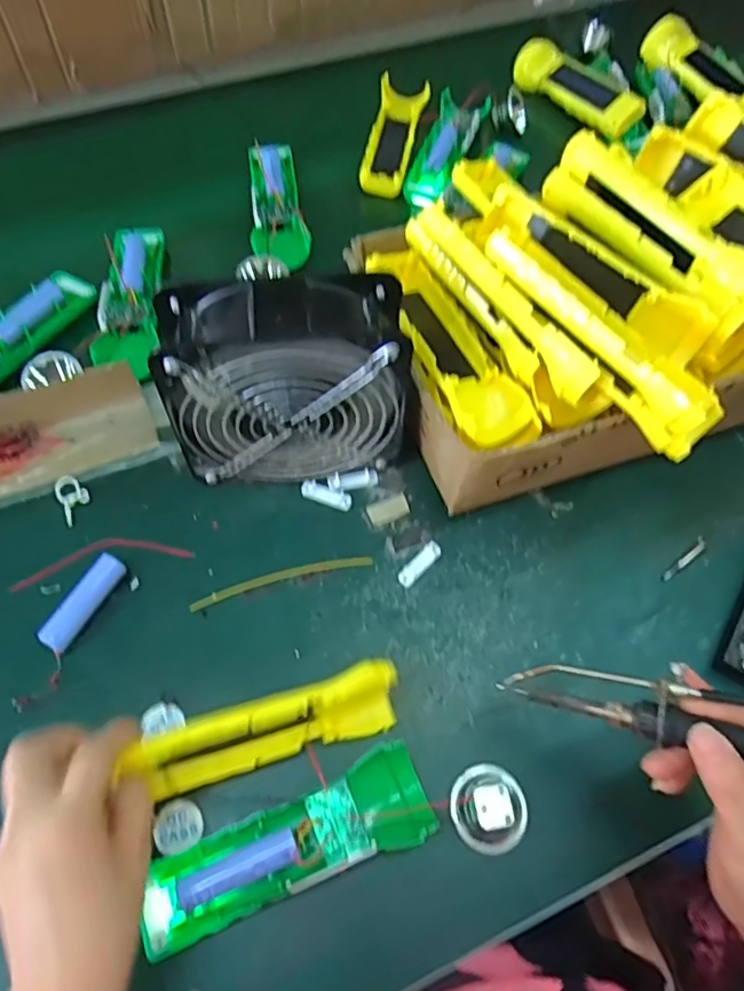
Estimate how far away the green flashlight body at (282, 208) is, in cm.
61.4
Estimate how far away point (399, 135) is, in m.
0.675
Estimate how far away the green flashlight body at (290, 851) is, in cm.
35.7
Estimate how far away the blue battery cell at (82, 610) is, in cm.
42.9
